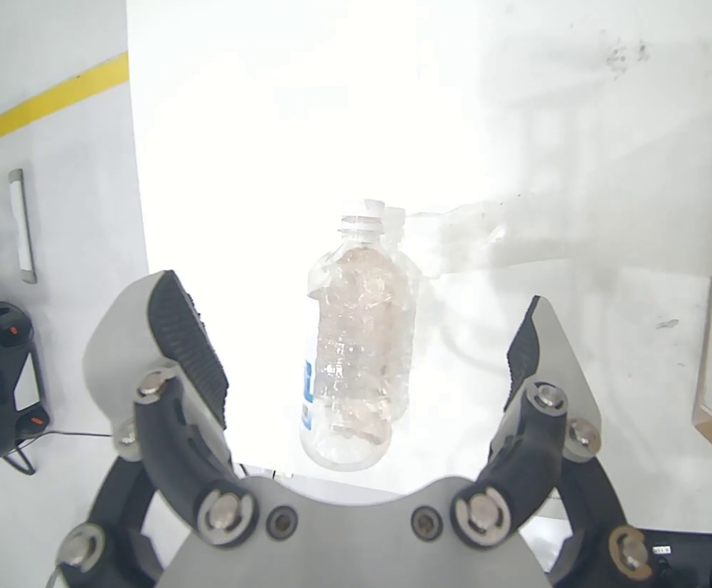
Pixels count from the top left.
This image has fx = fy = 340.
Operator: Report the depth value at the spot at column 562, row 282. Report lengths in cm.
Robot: 22.2
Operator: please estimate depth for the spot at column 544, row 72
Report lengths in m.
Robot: 0.206
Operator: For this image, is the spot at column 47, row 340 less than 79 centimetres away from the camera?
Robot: no
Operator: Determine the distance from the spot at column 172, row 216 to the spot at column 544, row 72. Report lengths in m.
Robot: 0.324
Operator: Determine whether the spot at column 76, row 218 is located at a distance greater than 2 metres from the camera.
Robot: no
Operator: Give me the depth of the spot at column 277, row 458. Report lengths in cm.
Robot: 31.9
